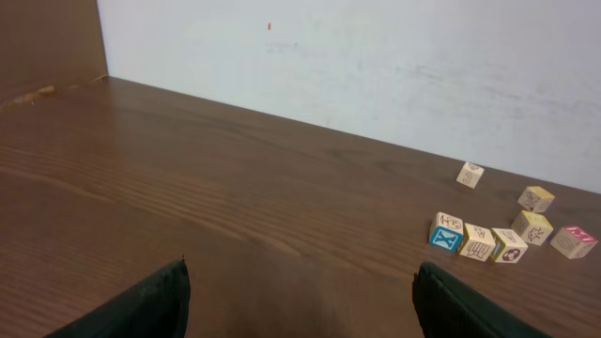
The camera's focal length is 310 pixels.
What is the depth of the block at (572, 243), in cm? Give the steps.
True span ≈ 3.8 cm
Edges: (564, 254), (582, 230)
Span in pixels = √((582 − 564)² + (254 − 230)²) = 30 px
Depth = focal length × true span ÷ span in pixels = 310 × 3.8 ÷ 30 = 39.3 cm
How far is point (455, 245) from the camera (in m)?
0.361
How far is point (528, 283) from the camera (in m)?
0.345
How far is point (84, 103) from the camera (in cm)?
54.3
